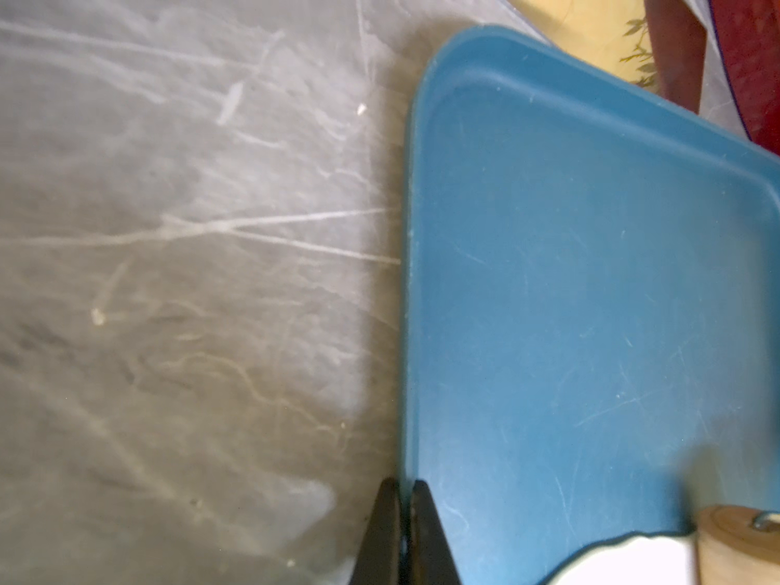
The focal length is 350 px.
[request] Is the blue tray located at column 608, row 336 less than 6 cm away from the gripper tips or not? Return a boolean.
[reply] False
[request] Is the wooden roller located at column 770, row 572 less than 9 cm away from the gripper tips or not? Return a boolean.
[reply] False
[request] Is the white dough located at column 632, row 581 less than 24 cm away from the gripper tips or not? Return a boolean.
[reply] True
